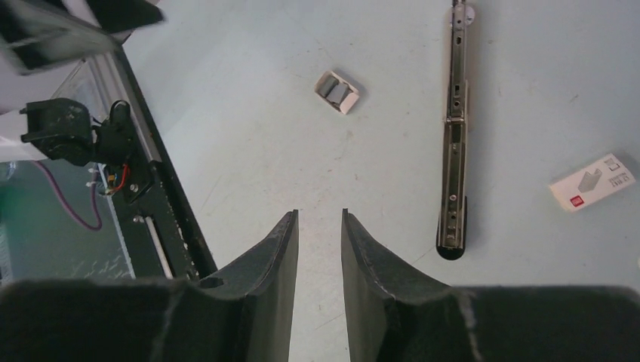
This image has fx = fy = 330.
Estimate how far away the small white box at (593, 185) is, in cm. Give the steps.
Physical span ≈ 2.9 cm
Edges: (584, 168), (600, 198)
Span in the image = √((600 − 584)² + (198 − 168)²) = 34 px
Depth = focal length × physical span ÷ span in the image = 330 × 2.9 ÷ 34 = 28.1 cm
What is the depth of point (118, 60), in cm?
66.9
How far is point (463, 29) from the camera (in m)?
0.342
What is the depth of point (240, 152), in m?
0.485
